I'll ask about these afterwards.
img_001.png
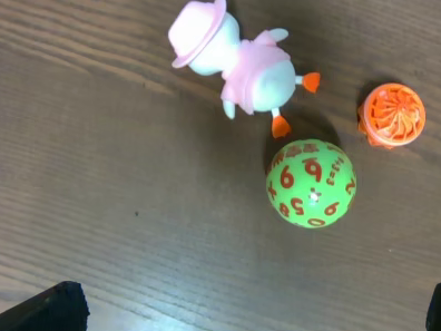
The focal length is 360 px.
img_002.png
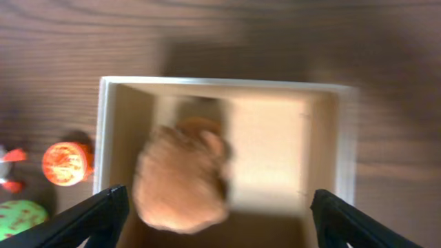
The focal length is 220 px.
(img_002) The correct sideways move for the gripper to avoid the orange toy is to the right.
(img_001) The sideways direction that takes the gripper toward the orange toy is right.
